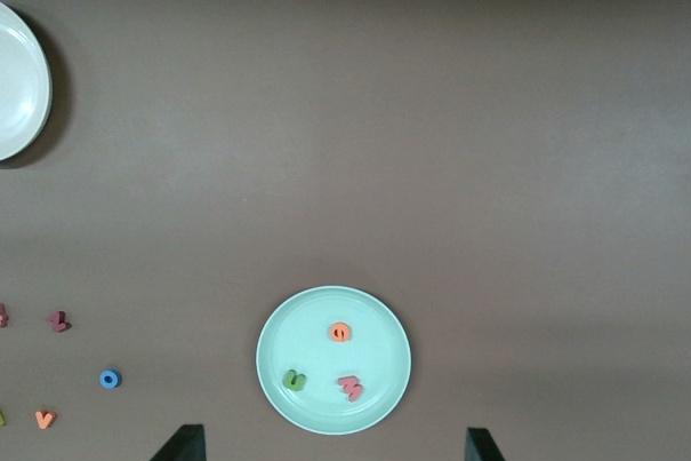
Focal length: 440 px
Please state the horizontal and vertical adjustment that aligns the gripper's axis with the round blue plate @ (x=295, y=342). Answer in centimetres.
8.2 centimeters left / 7.6 centimeters down

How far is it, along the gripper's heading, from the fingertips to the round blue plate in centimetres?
41.4 centimeters

